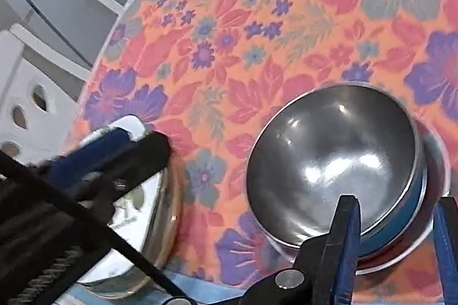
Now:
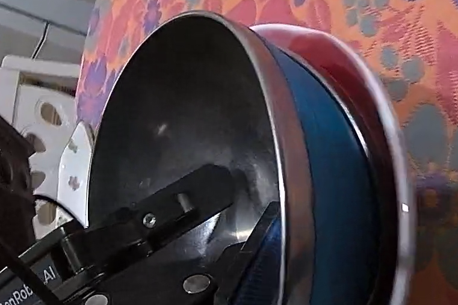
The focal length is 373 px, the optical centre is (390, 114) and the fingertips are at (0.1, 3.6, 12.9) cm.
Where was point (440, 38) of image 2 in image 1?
[432, 126]
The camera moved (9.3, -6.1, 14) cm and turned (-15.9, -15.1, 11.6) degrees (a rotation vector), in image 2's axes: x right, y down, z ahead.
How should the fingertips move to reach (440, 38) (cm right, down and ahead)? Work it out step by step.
Same point in image 1: (432, 126)
Lens distortion: small
Corrected for the turn = (432, 126) rotated by (15.9, 15.1, -11.6) degrees = (531, -3)
Shift in x = 531 - 440 = 91 px
Pixels from centre = 531 - 390 = 141 px
Depth = (focal length × move right - pixels from centre × move ahead) / shift = (373 × 9.3 - 141 × 14) / 91 = (3468.9 - 1974) / 91 = 1494.9 / 91 = 16.4 cm
Right of the camera ≈ 2.3 cm
Down from the camera ≈ -3.5 cm
From the fingertips = (right, down, depth) - fingertips = (2.3, -3.5, 16.4) - (0.1, 3.6, 12.9) = (2.2, -7.1, 3.5) cm
If I closed now, would that point be between the fingertips? no
